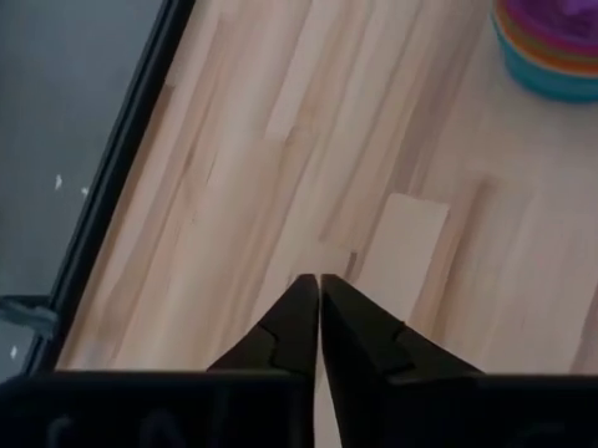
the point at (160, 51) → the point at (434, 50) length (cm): 26.3
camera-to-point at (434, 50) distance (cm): 30.6
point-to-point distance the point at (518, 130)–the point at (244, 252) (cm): 21.8
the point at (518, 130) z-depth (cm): 27.2
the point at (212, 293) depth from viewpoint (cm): 33.6
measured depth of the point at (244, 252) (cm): 33.2
